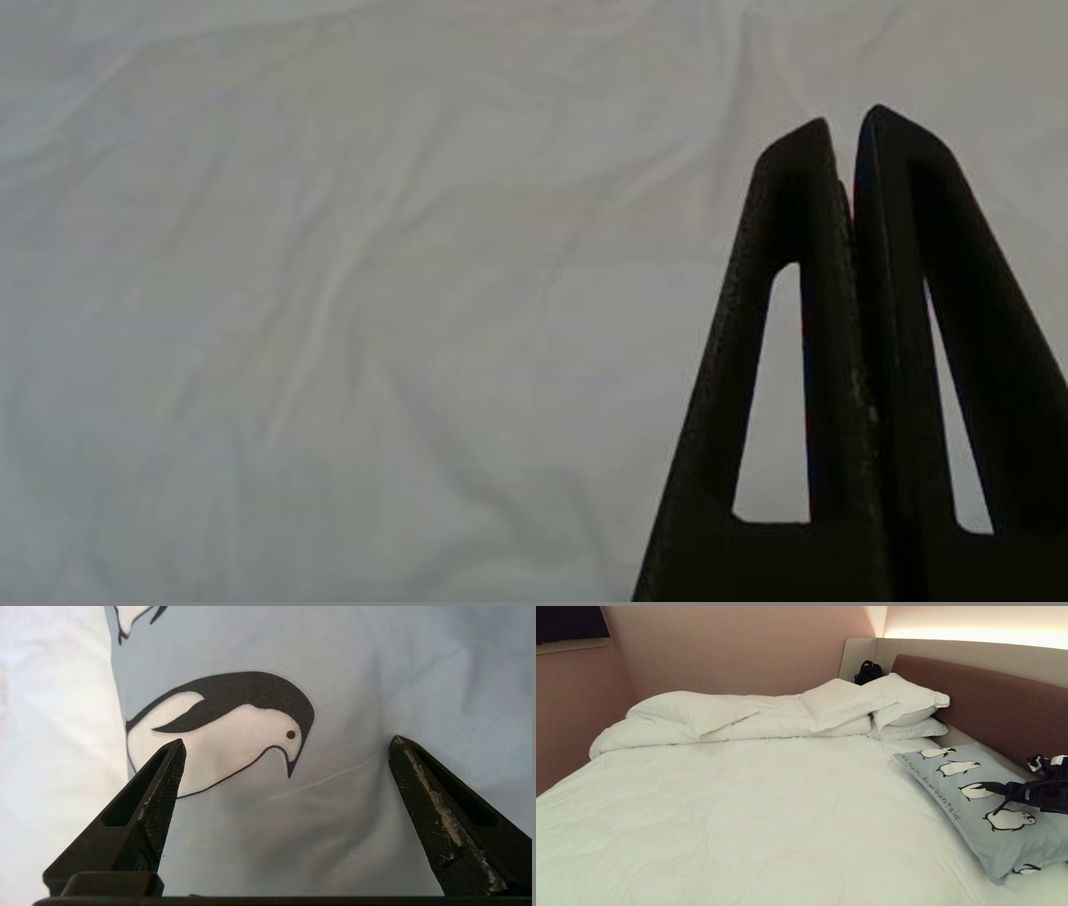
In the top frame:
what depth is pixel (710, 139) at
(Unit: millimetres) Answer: Somewhere near 506 millimetres.
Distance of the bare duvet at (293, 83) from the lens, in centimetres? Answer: Somewhere near 57 centimetres.
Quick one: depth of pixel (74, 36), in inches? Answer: I'd say 25 inches.
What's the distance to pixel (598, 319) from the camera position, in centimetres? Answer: 45 centimetres from the camera.
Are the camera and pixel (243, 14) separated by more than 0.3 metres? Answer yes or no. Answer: yes
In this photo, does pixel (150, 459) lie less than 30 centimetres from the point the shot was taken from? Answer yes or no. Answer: no
